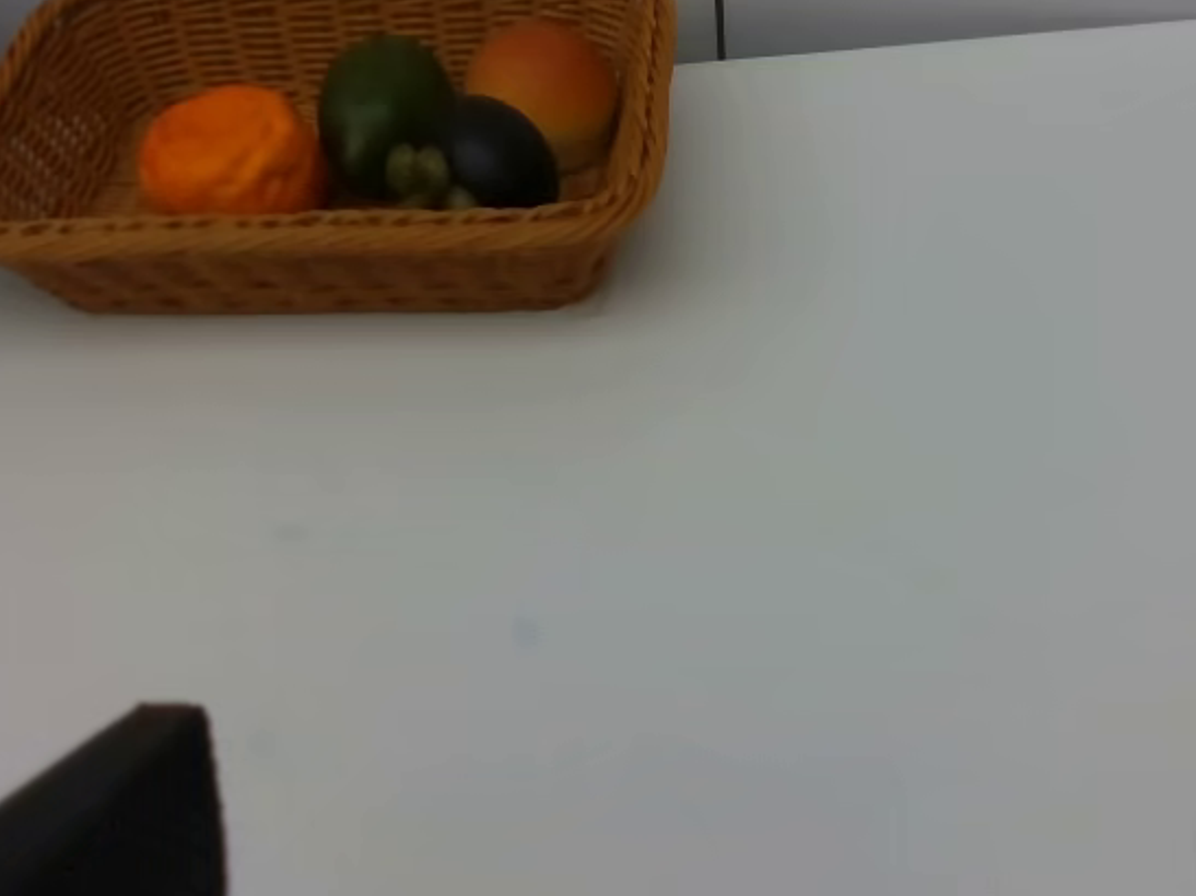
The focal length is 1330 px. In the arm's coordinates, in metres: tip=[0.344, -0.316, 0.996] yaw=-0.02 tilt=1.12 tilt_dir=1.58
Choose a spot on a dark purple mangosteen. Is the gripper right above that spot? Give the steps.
Dark purple mangosteen: at (486, 151)
Spot straight below the gripper: below the image
Error right in the image: about -0.079 m
Error up in the image: about 0.367 m
Image right, in the arm's axes = (cos(yaw), sin(yaw)) = (cos(-0.02), sin(-0.02)) = (1.000, -0.020)
Image up, in the arm's axes = (-sin(yaw), cos(yaw)) = (0.020, 1.000)
Move = error right * image right + error up * image up = -0.079 * (1.000, -0.020) + 0.367 * (0.020, 1.000) = (-0.072, 0.369) m
New position = tip + move = (0.344, -0.316) + (-0.072, 0.369) = (0.272, 0.053) m
Length of the move = sqrt((-0.072)^2 + 0.369^2) = 0.376 m
Lined up (within 0.02 m)? 0.376 >= 0.02, so no
